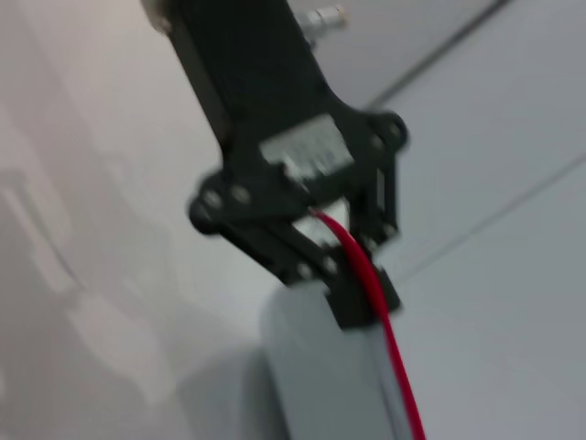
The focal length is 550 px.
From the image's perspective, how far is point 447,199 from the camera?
0.553 metres

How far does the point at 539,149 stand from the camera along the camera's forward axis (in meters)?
0.505

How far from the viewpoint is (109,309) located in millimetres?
240

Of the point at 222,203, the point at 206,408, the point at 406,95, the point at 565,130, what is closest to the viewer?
the point at 222,203

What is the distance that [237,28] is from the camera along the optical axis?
0.585 feet

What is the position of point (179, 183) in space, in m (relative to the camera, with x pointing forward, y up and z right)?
(0.358, 0.024, -0.078)

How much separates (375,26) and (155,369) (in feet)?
1.739

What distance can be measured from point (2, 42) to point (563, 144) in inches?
17.20

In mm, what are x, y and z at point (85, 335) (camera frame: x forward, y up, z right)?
(222, -45, -85)

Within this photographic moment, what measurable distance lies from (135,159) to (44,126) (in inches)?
2.35

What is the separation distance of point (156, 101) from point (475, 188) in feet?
1.006

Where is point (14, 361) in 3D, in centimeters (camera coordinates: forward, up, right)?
(19.0, -4.8, -9.7)

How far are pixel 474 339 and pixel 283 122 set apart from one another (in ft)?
1.120

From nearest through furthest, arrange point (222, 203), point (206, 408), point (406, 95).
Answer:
point (222, 203)
point (206, 408)
point (406, 95)

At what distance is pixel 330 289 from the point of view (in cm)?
17.9

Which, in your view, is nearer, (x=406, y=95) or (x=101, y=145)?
(x=101, y=145)

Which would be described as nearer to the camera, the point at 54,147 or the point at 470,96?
the point at 54,147

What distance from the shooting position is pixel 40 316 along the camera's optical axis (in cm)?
21.0

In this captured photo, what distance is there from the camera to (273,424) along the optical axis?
0.279 meters

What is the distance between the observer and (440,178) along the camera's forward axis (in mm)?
574

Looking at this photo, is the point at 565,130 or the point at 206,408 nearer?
the point at 206,408

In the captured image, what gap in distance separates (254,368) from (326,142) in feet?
0.527

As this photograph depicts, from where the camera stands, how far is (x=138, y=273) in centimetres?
27.0
